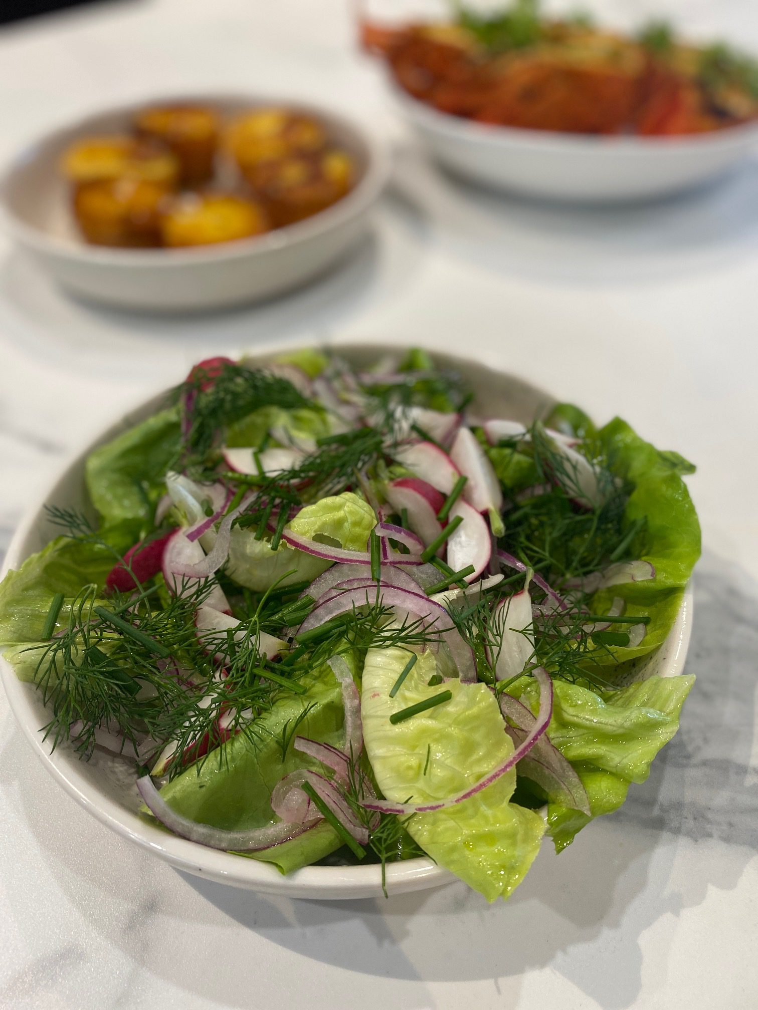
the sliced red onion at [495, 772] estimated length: 53 mm
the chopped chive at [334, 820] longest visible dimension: 25 mm
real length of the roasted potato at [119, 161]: 62 mm
